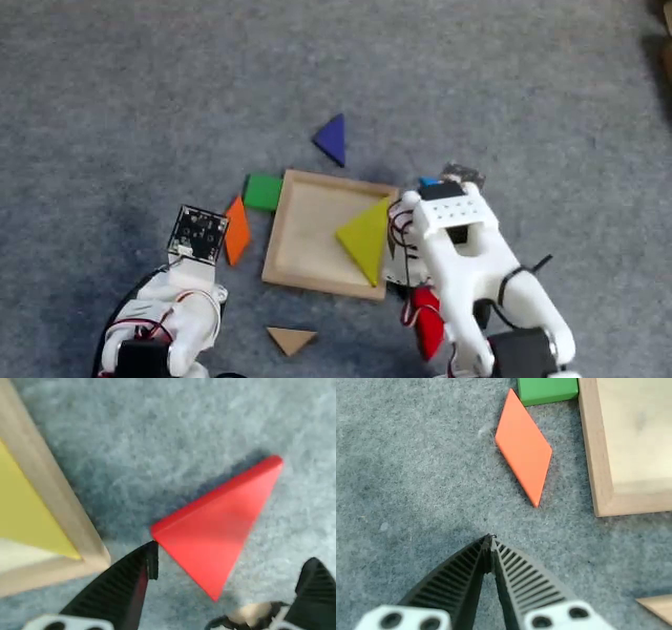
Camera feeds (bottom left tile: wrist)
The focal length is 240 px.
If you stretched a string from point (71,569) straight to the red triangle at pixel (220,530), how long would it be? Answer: approx. 77 mm
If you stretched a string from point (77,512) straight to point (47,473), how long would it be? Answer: approx. 21 mm
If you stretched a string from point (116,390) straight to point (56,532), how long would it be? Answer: approx. 65 mm
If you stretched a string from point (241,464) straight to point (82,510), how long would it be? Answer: approx. 74 mm
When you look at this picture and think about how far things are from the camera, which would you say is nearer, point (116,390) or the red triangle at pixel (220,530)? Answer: point (116,390)
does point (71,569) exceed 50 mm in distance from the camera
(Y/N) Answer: Y
